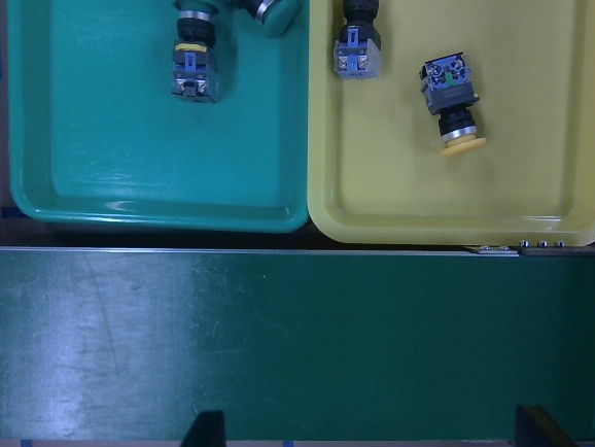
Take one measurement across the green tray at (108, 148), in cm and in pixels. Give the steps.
True span ≈ 24.2 cm
Edges: (10, 115), (306, 115)
Span in pixels = 306 - 10 = 296 px
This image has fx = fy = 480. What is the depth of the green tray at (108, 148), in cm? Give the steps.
Depth = focal length · true span / span in pixels = 480 · 24.2 / 296 = 39.2 cm
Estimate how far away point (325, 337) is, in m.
0.367
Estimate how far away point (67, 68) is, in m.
0.406
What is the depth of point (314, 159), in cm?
39.3
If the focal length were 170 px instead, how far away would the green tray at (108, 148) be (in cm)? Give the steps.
Depth = focal length · true span / span in pixels = 170 · 24.2 / 296 = 13.9 cm
